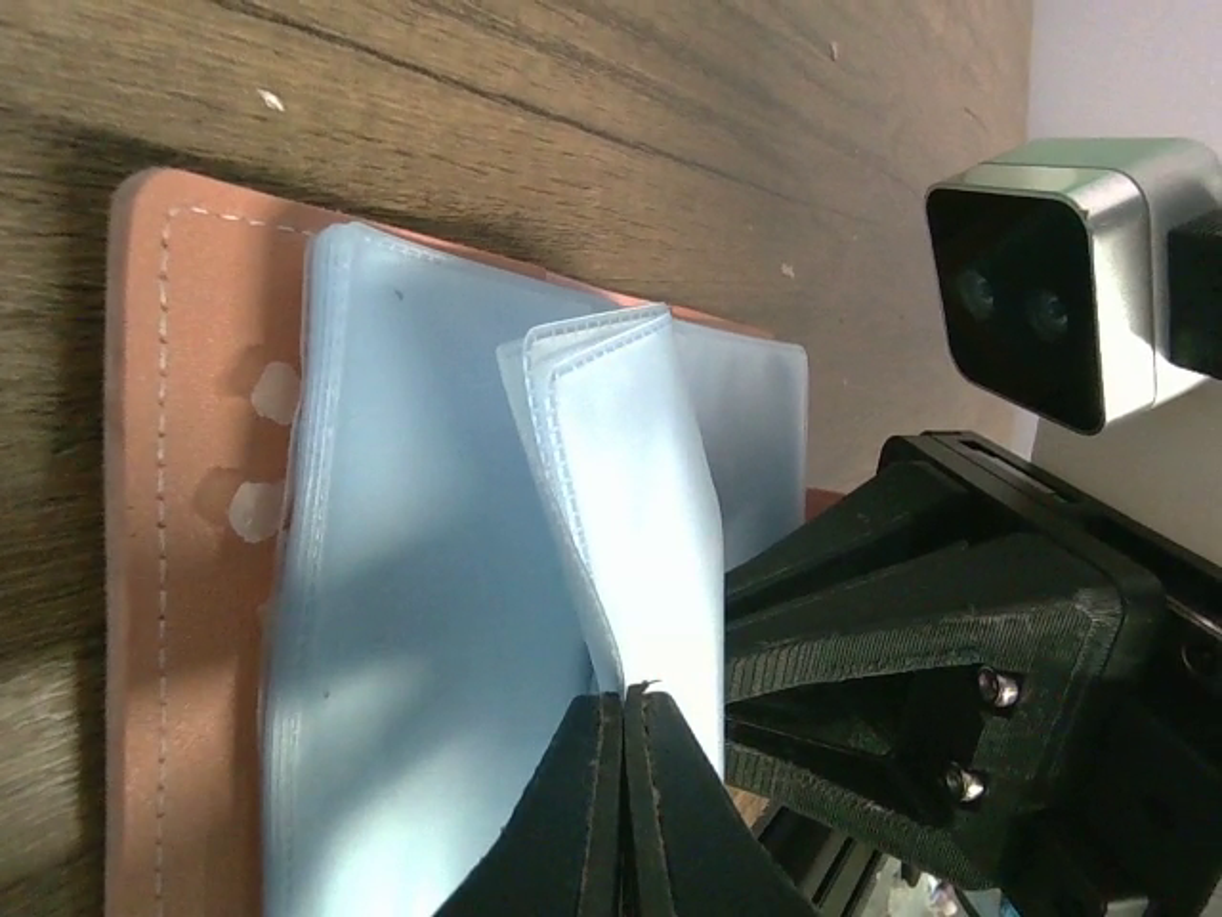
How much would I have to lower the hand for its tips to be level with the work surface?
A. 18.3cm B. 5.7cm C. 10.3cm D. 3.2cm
D.
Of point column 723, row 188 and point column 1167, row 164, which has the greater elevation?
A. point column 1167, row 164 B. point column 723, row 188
A.
